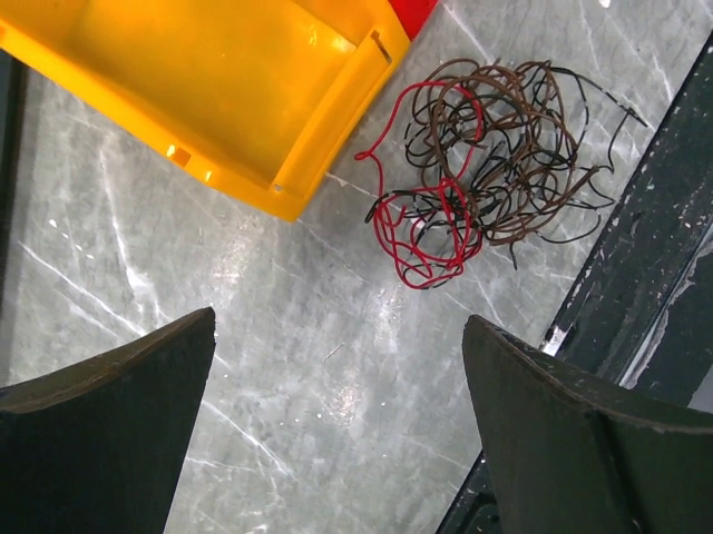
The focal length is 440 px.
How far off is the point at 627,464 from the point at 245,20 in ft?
0.924

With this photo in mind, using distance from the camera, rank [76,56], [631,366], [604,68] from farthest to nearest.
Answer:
[631,366]
[604,68]
[76,56]

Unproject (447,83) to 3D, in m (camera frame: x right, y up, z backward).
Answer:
(0.055, 0.110, -0.257)

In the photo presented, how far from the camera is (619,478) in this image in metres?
0.061

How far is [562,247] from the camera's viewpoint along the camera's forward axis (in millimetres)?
291

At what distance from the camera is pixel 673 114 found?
0.922ft

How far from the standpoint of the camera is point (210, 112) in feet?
0.860

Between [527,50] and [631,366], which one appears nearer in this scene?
[527,50]

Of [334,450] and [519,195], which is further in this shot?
[334,450]

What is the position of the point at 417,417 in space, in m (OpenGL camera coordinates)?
(0.043, -0.103, -0.304)

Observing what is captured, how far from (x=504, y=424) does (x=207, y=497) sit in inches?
10.65

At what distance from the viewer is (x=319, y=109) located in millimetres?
226

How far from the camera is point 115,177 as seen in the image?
0.266 metres

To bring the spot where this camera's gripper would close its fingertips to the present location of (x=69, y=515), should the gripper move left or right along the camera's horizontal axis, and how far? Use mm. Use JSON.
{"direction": "left", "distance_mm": 45}

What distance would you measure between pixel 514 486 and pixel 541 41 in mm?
269

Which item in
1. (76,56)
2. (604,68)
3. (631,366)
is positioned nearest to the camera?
(76,56)

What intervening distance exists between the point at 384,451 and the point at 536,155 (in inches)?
8.87

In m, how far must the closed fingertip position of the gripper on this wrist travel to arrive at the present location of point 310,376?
0.156

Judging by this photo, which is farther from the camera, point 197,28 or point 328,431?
point 328,431

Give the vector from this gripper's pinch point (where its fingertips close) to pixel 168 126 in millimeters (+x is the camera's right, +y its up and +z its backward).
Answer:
(-81, 85, -54)

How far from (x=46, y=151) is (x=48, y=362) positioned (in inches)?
5.27

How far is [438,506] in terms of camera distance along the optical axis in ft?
1.037

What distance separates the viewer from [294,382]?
0.964 feet

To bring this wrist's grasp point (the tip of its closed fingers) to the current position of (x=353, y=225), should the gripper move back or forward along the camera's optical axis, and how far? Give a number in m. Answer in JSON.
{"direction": "forward", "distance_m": 0.131}

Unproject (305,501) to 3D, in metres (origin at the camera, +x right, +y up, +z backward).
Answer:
(-0.035, -0.165, -0.308)

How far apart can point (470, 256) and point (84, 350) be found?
0.259m

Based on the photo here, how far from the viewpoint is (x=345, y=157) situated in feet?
0.895
